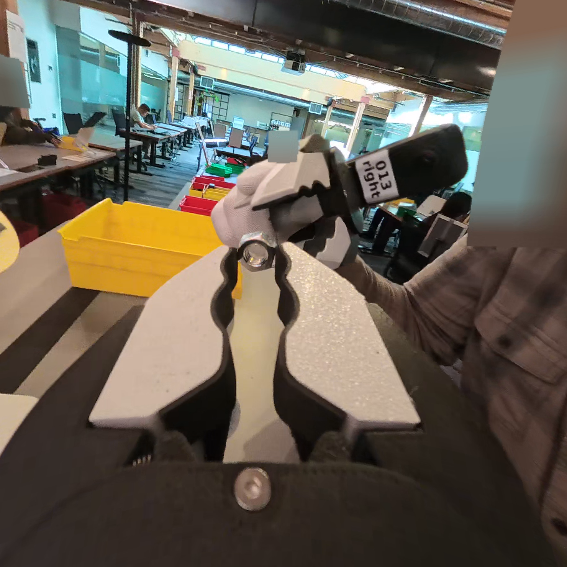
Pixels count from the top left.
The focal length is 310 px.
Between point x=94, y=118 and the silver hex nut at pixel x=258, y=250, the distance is 390.3 cm.
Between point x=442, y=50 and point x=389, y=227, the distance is 223.3 cm.
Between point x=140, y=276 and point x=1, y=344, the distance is 19.7 cm.
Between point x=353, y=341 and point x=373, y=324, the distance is 1.0 cm.
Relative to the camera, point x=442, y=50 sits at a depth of 393.0 cm.
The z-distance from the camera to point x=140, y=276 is 48.7 cm.
